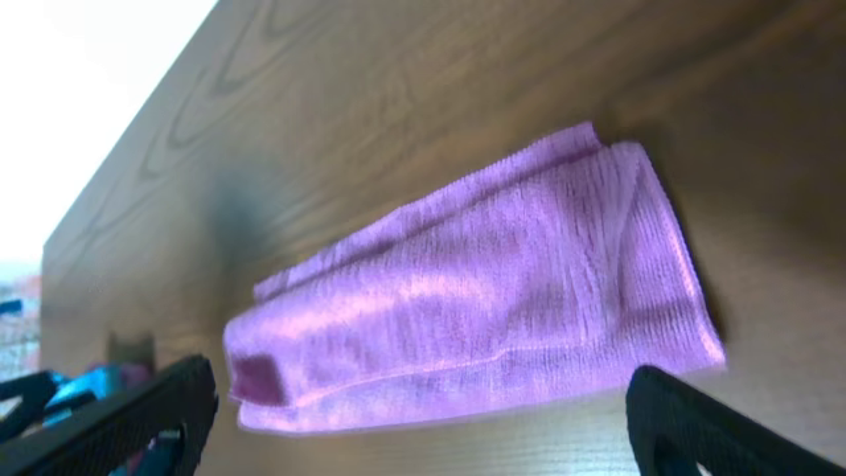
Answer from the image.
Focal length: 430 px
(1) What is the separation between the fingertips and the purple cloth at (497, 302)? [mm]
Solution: About 111 mm.
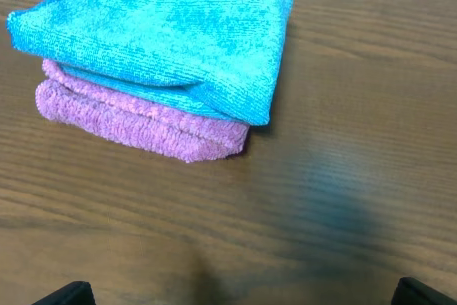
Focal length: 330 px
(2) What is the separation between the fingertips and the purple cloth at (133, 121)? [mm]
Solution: About 156 mm.
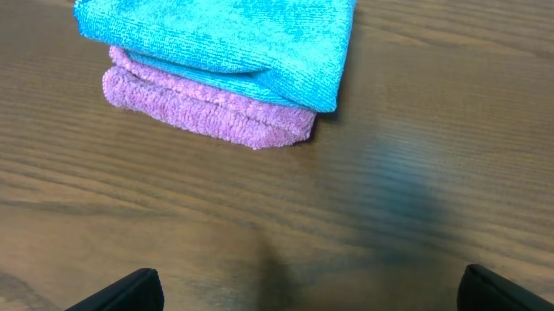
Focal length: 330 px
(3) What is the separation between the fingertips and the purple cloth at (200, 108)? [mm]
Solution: About 156 mm.
